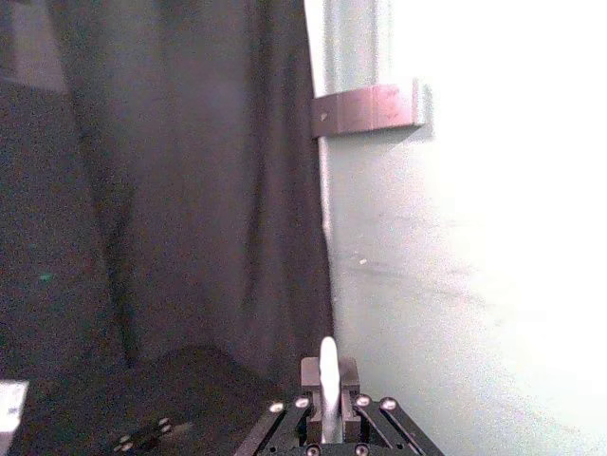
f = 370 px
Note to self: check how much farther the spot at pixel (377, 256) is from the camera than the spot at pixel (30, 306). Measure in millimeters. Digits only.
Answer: 190
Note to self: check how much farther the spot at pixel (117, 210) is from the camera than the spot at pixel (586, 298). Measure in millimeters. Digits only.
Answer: 149
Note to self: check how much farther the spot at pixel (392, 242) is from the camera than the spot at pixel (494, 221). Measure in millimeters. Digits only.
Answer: 158
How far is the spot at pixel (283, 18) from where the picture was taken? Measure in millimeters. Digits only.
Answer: 804
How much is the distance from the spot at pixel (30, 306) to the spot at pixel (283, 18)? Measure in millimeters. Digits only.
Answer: 755
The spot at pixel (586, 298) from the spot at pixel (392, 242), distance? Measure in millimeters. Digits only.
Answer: 354
